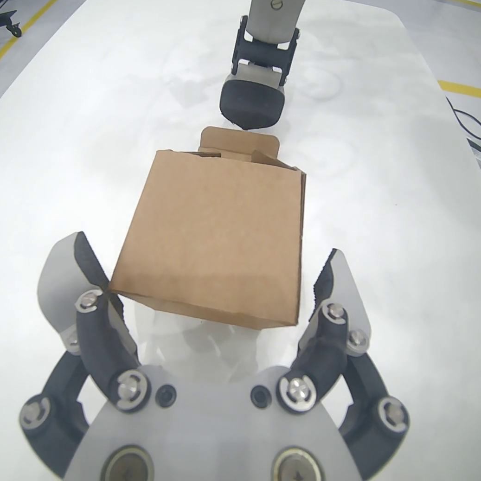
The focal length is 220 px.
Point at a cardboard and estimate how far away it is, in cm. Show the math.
Position in the image: (212, 246)
Opposite edges: (136, 208), (301, 239)
Span in the image = sqrt((301 - 136)^2 + (239 - 208)^2) = 168 px
Physical span: about 8.0 cm
Depth = focal length * physical span / span in the image = 220 * 8.0 / 168 = 10.5 cm
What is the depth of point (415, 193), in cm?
21.2
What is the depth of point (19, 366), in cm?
15.0
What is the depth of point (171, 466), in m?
0.04
